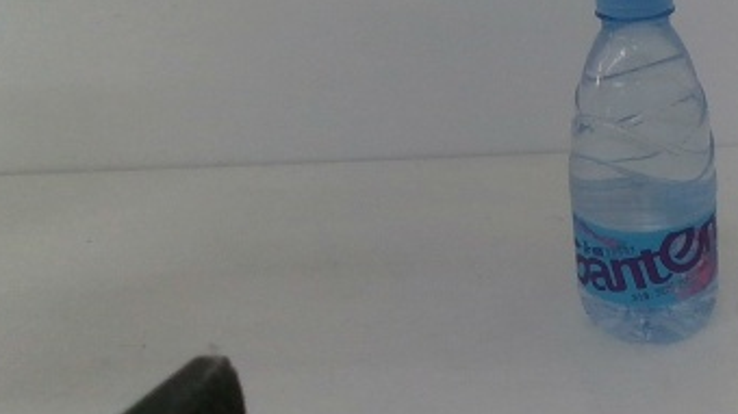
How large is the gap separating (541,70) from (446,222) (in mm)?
125

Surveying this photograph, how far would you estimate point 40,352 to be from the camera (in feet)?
1.682

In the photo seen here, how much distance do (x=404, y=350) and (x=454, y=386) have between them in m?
0.038

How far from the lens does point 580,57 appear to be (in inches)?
23.98

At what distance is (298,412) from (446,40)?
287mm

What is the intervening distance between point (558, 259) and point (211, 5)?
29.4 cm

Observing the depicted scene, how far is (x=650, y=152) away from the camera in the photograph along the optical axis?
389 millimetres

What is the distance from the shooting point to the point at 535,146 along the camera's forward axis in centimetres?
64.8

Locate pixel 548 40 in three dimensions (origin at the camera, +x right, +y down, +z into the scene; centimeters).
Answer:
(11.2, -10.6, 60.9)

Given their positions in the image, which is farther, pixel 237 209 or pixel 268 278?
pixel 237 209

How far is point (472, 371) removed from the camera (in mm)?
439

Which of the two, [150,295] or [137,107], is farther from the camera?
[137,107]

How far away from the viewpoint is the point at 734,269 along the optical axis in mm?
478

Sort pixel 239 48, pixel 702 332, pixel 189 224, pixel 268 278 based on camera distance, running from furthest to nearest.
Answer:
1. pixel 239 48
2. pixel 189 224
3. pixel 268 278
4. pixel 702 332

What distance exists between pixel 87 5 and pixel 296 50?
143 mm

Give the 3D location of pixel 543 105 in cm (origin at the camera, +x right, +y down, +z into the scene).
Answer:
(11.4, -6.7, 63.1)

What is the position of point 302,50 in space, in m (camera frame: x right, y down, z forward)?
(-0.043, -0.103, 0.656)

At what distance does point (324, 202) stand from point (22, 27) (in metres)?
0.250

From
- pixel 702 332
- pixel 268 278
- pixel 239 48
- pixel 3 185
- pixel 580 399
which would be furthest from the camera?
pixel 3 185

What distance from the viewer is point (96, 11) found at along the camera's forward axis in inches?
26.80

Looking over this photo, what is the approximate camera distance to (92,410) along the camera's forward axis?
45.9 cm

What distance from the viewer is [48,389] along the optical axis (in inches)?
18.92
